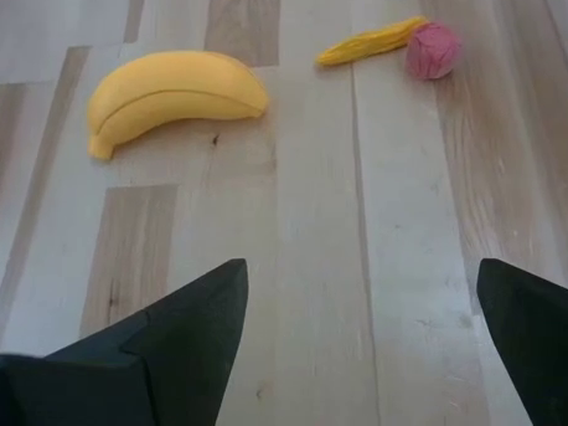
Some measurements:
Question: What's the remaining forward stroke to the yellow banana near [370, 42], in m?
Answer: about 0.148 meters

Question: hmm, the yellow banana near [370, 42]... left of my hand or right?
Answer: right

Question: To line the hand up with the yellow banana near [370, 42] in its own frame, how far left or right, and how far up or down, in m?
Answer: right 0.014 meters and up 0.062 meters

